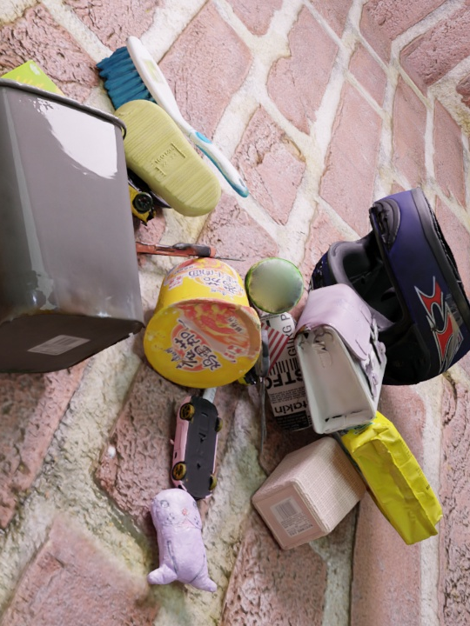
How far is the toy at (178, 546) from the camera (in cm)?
82.3
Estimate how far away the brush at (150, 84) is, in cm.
117.0
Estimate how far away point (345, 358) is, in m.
1.009
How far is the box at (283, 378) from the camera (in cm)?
109.3
